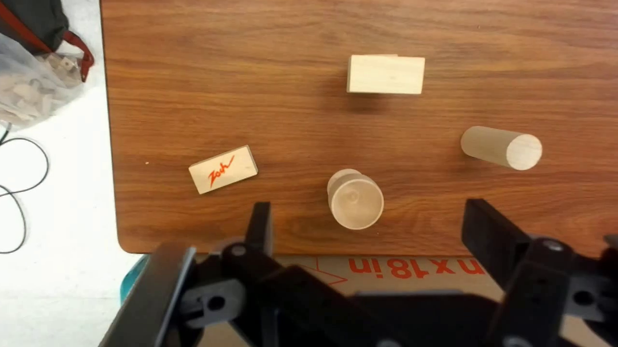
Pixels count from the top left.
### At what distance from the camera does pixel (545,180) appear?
approx. 378 millimeters

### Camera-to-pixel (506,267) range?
approx. 129 millimeters

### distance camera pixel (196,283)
approx. 108 millimeters

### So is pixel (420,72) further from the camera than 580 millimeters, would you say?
no

